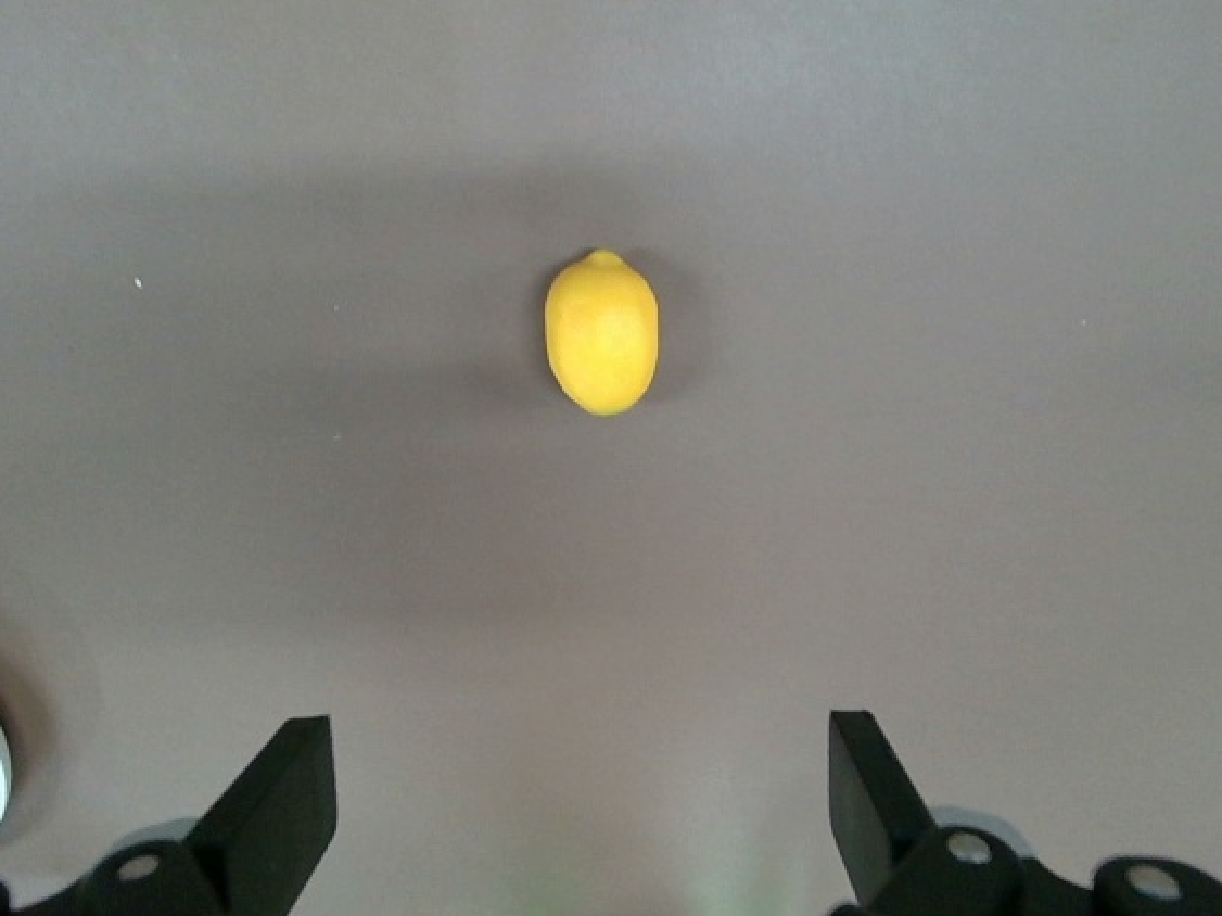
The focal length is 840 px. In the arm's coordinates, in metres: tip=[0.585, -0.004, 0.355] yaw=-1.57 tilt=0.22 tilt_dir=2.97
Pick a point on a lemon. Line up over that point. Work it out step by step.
Lemon: at (600, 304)
Where the gripper would land: (632, 351)
Gap right in the picture ≈ -0.017 m
Gap up in the picture ≈ 0.024 m
Picture right, in the arm's axes = (cos(yaw), sin(yaw)) = (cos(-1.57), sin(-1.57)) = (0.001, -1.000)
Picture up, in the arm's axes = (-sin(yaw), cos(yaw)) = (1.000, 0.001)
Move = gap right × picture right + gap up × picture up = -0.017 × (0.001, -1.000) + 0.024 × (1.000, 0.001) = (0.024, 0.017) m
New position = tip + move = (0.585, -0.004) + (0.024, 0.017) = (0.609, 0.013) m
Distance to move = √(0.024² + 0.017²) = 0.029 m
Lined up before moving (within 0.02 m)? 0.029 ≥ 0.02, so no
